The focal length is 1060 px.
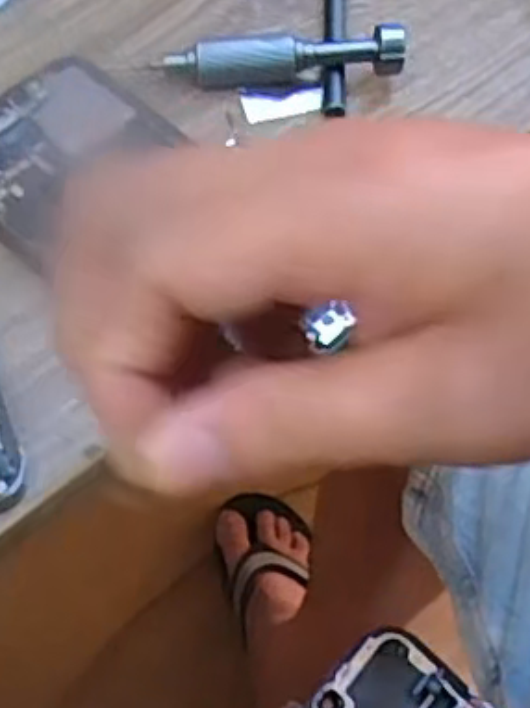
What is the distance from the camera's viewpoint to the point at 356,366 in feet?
0.726

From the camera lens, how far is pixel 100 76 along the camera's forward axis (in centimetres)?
37.1

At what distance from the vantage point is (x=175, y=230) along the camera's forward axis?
0.710ft

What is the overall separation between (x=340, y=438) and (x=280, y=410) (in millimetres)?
14

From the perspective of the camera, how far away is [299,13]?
1.344 ft

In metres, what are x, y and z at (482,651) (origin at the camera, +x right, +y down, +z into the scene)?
(0.109, 0.149, 0.533)

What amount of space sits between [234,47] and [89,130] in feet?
0.196

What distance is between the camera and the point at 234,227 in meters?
0.213

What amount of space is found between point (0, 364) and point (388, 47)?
0.178 m

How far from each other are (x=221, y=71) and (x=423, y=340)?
7.70 inches

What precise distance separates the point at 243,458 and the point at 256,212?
0.052 metres

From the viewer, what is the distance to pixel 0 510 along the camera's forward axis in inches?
11.30

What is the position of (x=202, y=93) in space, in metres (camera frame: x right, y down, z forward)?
(-0.022, -0.091, 0.377)

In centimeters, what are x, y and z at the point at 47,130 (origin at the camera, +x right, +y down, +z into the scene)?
(-7.4, -7.5, 35.9)

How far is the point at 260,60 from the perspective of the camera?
377mm

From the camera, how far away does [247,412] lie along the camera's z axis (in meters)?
0.223

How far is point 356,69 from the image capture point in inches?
15.21
